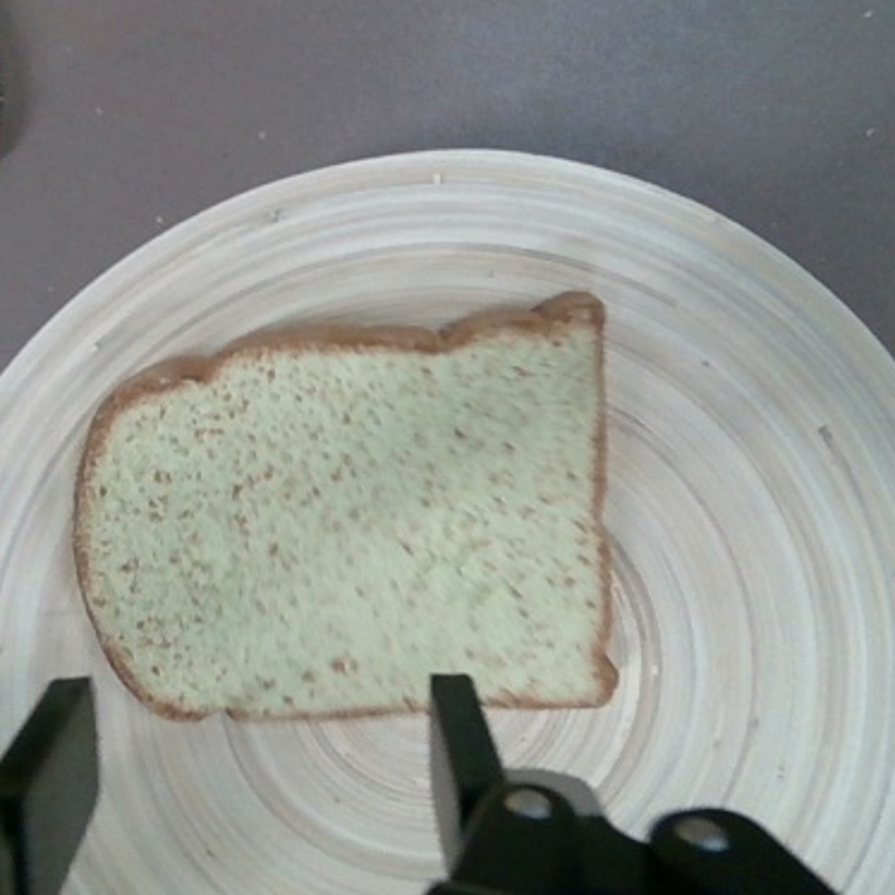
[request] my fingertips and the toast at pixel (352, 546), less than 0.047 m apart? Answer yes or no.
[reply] no
